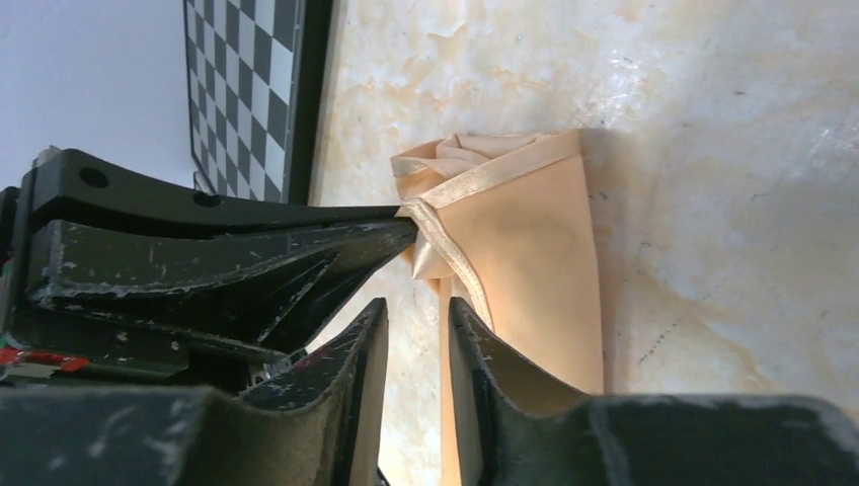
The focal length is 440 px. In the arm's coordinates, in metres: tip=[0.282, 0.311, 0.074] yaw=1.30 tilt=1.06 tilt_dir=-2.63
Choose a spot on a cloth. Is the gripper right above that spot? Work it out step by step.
Cloth: at (493, 189)
Spot straight below the gripper: (471, 292)
Gap right in the image ≈ 0.009 m
Gap up in the image ≈ 0.039 m
Image right, in the arm's axes = (cos(yaw), sin(yaw)) = (cos(1.30), sin(1.30)) = (0.267, 0.964)
Image up, in the arm's axes = (-sin(yaw), cos(yaw)) = (-0.964, 0.267)
Move = gap right × image right + gap up × image up = 0.009 × (0.267, 0.964) + 0.039 × (-0.964, 0.267) = (-0.035, 0.019) m
Goal = tip + move = (0.282, 0.311) + (-0.035, 0.019) = (0.247, 0.330) m
Distance to move = √((-0.035)² + 0.019²) = 0.040 m
Lined up (within 0.02 m)? 0.040 ≥ 0.02, so no
